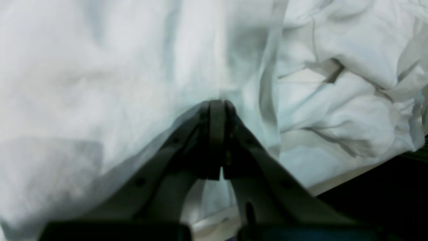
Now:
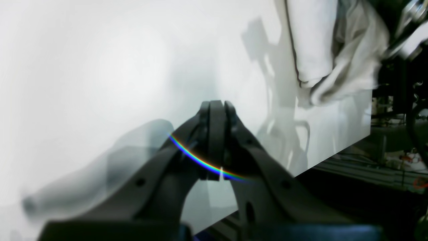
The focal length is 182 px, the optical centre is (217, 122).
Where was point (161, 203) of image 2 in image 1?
on the gripper
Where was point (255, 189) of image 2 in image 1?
on the gripper
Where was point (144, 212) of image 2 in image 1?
on the gripper
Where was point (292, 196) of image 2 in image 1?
on the gripper
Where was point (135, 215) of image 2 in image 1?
on the gripper
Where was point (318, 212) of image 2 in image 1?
on the gripper
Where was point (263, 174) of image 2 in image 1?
on the gripper
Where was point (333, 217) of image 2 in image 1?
on the gripper
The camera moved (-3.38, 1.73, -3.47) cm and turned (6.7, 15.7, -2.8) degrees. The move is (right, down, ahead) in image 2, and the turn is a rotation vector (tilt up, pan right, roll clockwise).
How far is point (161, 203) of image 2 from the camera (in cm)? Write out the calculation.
Same point in image 1: it moves with the camera, so can't triangulate
Estimated depth ≈ 6.5 cm
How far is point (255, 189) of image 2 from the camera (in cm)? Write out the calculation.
Same point in image 1: it moves with the camera, so can't triangulate
Estimated depth ≈ 7.2 cm
